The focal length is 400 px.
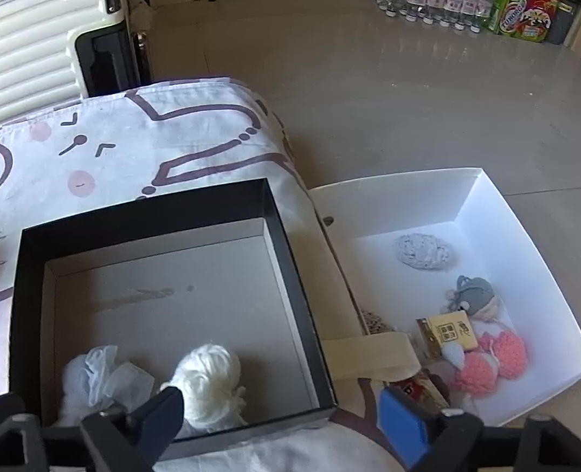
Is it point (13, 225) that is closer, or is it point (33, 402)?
point (33, 402)

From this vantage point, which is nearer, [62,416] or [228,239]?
[62,416]

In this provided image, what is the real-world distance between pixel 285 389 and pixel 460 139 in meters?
0.667

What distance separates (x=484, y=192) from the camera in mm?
514

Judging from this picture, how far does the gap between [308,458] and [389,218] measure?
371 mm

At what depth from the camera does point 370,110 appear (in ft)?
2.551

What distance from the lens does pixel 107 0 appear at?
15.13 inches

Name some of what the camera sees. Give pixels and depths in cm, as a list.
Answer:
- white box (542, 264): 42.4 cm

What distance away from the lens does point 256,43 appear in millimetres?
936

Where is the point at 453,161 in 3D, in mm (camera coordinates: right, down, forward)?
(301, -146, 705)

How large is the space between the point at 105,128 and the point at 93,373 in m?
0.317

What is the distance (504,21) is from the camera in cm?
113.2

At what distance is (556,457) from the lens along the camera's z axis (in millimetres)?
64

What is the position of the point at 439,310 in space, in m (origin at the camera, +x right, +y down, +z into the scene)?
(0.194, 0.092, 0.493)

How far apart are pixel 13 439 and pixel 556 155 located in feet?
3.296

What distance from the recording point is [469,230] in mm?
559

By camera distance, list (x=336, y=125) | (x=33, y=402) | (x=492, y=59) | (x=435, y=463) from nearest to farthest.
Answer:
(x=435, y=463) < (x=33, y=402) < (x=336, y=125) < (x=492, y=59)

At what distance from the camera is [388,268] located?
529mm
